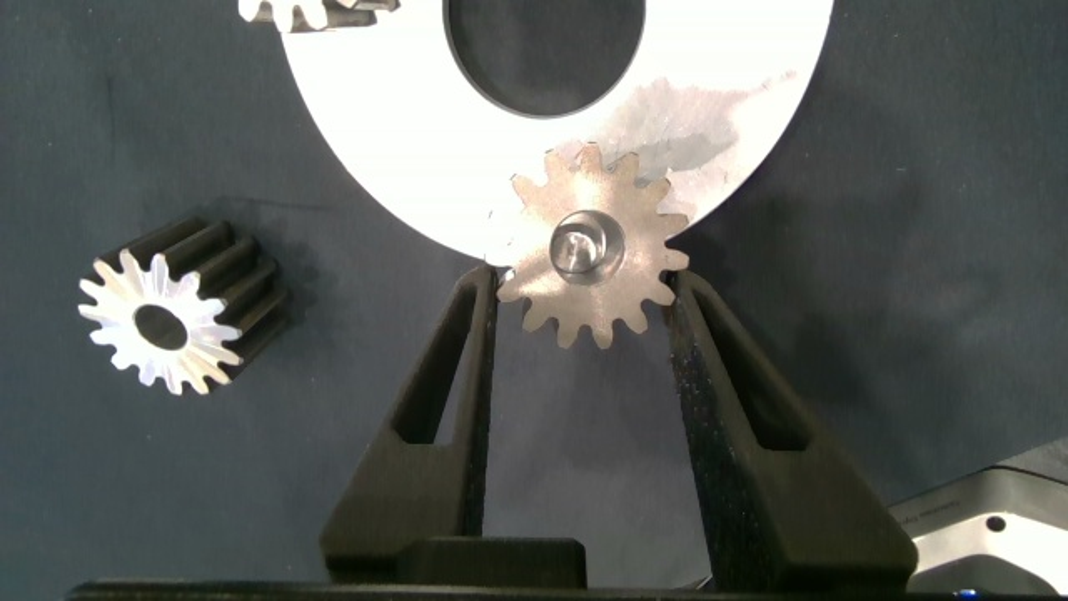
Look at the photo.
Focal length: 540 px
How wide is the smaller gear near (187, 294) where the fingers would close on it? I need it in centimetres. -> Just about 5.4 cm.
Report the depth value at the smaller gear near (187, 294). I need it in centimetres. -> I'd estimate 15.3 cm.
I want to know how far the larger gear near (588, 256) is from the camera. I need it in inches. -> It's 4.4 in away.
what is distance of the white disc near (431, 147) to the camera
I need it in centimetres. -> Roughly 15.1 cm from the viewpoint.
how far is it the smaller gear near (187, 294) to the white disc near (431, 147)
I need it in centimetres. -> approx 8.1 cm
